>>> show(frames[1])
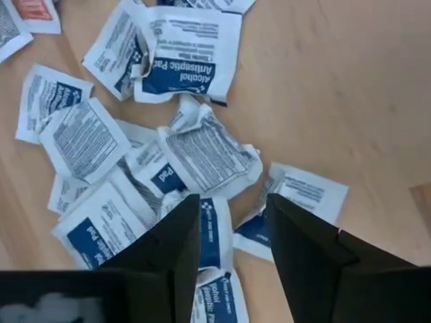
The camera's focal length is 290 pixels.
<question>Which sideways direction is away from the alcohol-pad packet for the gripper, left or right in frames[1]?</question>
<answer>right</answer>
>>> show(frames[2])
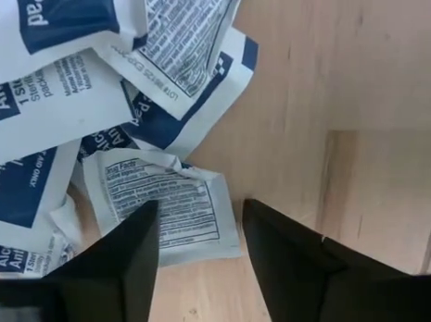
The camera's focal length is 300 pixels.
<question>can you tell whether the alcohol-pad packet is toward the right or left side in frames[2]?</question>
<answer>left</answer>
